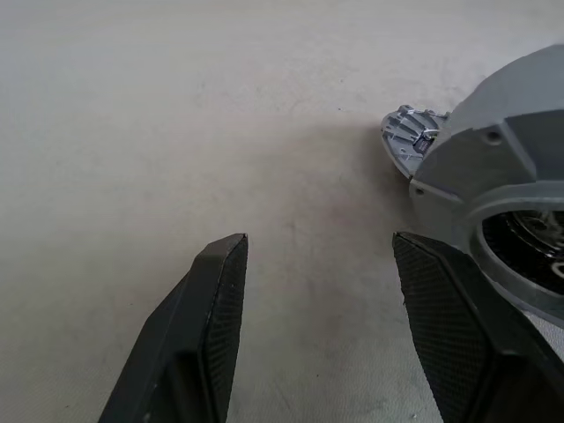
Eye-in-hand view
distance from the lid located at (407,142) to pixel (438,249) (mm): 107
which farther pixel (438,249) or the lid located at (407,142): lid located at (407,142)
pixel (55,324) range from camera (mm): 106
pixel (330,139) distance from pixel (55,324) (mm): 149
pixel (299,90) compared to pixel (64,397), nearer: pixel (64,397)
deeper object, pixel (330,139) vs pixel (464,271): pixel (330,139)
